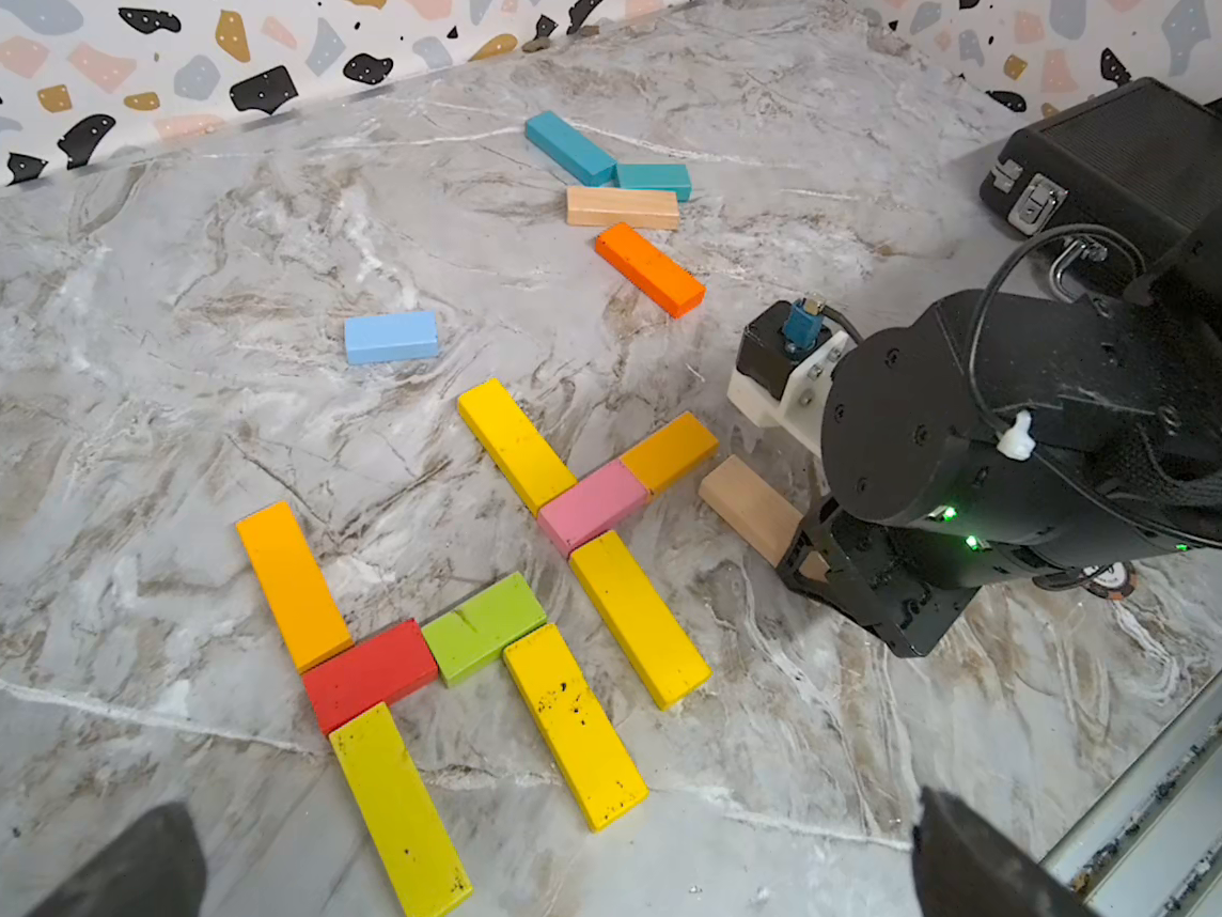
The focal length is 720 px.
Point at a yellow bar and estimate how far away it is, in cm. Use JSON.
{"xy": [420, 858], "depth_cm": 31.3}
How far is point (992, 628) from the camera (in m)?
0.404
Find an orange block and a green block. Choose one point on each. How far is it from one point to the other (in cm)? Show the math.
Orange block: pixel (641, 261), depth ≈ 52.9 cm
Green block: pixel (470, 635), depth ≈ 36.8 cm
Gap in the image plane ≈ 23.9 cm
Depth gap = 52.9 - 36.8 = 16.1 cm
Distance = √(gap in the image plane² + depth gap²) = √(23.9² + 16.1²) = 28.8 cm
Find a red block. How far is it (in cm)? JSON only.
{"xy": [370, 675], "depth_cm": 35.3}
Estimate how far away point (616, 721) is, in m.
0.363
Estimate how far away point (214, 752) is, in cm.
34.2
